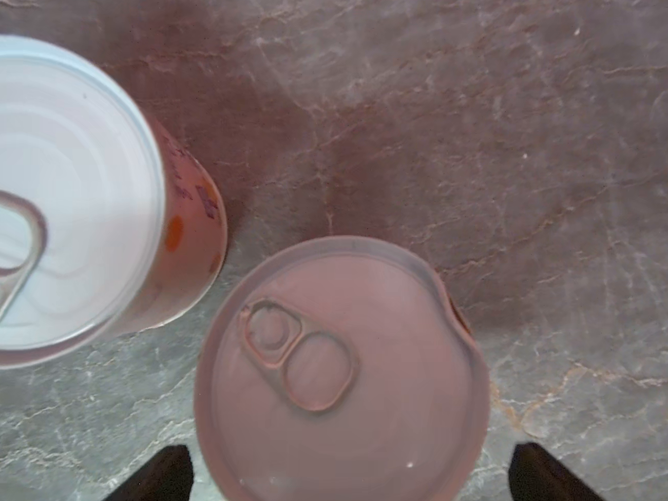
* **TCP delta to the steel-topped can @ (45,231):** Left 7 cm, up 6 cm and forward 2 cm
